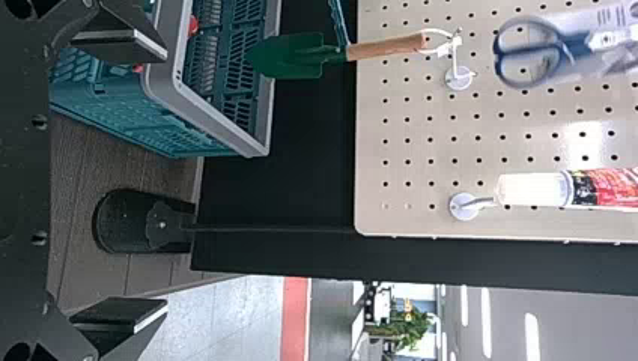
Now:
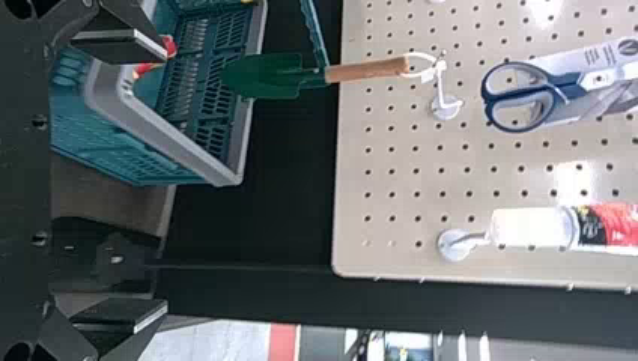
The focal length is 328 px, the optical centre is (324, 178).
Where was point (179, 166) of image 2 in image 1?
[213, 140]
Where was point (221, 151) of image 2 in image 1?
[249, 124]
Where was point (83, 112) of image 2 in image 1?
[136, 97]
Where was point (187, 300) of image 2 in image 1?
[221, 258]
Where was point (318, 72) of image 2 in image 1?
[340, 51]
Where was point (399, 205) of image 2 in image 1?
[414, 171]
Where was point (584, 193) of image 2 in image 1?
[585, 158]
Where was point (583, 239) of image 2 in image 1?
[576, 200]
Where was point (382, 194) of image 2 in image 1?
[399, 162]
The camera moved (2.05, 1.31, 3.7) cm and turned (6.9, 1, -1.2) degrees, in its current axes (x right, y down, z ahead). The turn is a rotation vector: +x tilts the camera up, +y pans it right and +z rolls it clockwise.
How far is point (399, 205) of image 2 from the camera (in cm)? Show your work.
In image 1: (414, 171)
Lens distortion: small
Corrected for the turn = (414, 171) rotated by (-6.9, -1, 1.2) degrees = (408, 212)
Parallax in x = 408 − 399 = 9 px, too small to triangulate
Depth ≈ 38.5 cm
